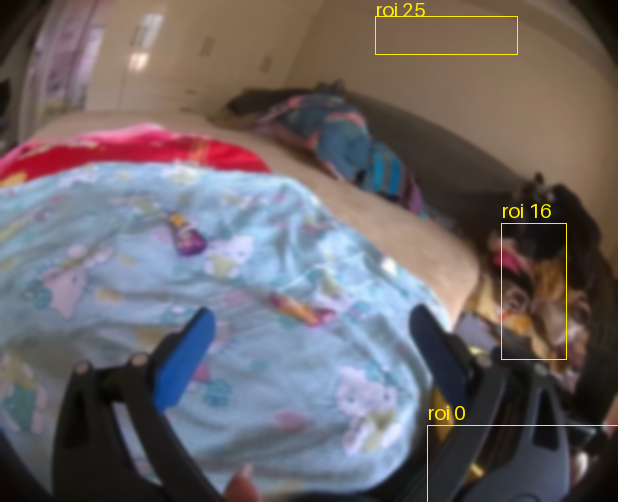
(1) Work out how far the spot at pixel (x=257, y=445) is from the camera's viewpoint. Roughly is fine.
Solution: Around 0.14 metres.
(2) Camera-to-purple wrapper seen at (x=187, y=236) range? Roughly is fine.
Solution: Estimated at 0.28 metres.
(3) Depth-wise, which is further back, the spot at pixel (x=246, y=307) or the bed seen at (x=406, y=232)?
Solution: I'd go with the bed seen at (x=406, y=232).
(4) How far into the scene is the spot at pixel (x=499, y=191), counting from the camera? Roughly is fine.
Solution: The camera is 1.16 metres from the spot at pixel (x=499, y=191).
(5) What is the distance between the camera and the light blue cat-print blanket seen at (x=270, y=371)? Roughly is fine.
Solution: The camera is 0.21 metres from the light blue cat-print blanket seen at (x=270, y=371).
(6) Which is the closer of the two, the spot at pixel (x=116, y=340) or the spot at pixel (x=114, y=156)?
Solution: That would be the spot at pixel (x=116, y=340).
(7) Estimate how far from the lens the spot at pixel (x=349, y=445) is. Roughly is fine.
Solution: The camera is 0.17 metres from the spot at pixel (x=349, y=445).
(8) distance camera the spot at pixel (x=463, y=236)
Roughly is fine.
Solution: Its depth is about 1.26 metres.
